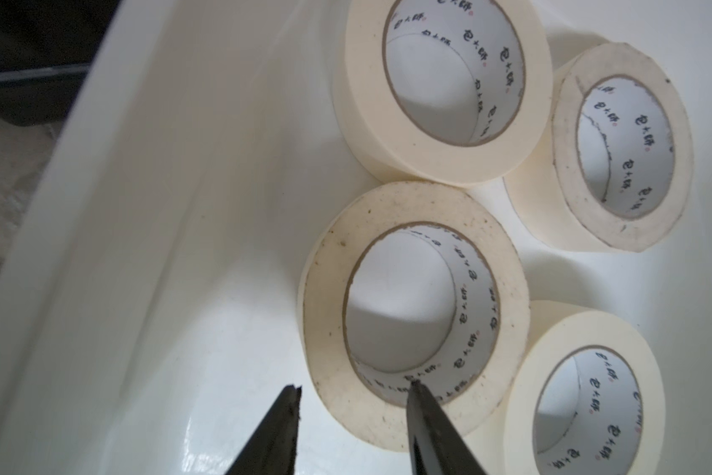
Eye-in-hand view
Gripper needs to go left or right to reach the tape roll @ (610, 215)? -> My answer: right.
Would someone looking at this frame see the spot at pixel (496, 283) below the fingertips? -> No.
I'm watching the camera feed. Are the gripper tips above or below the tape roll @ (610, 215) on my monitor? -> In the 2D image, the gripper tips are below the tape roll @ (610, 215).
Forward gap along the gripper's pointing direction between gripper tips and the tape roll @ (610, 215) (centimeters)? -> That'd be 8.9 centimeters.
